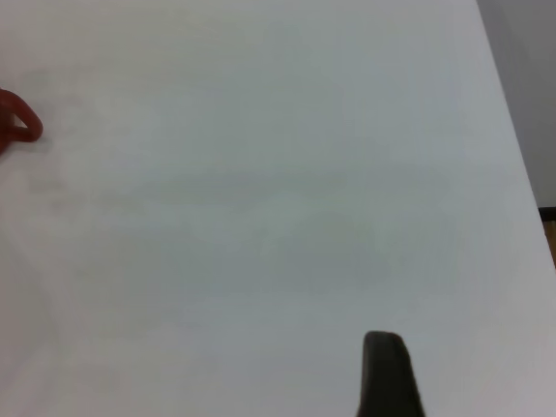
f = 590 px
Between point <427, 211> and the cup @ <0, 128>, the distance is 39 cm.
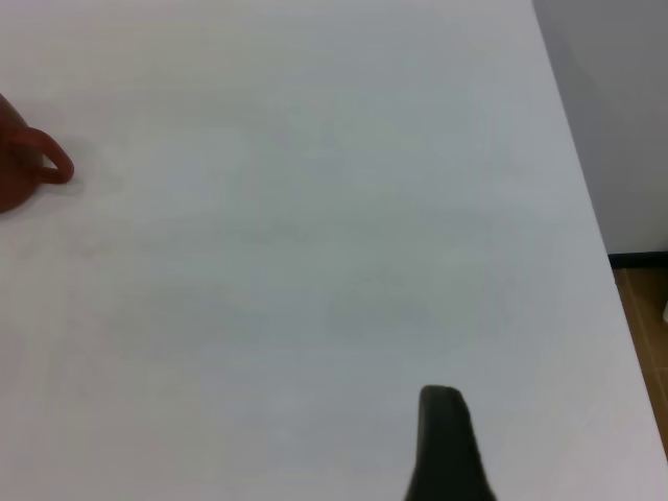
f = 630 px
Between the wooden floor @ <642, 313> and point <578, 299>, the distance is 127 cm.
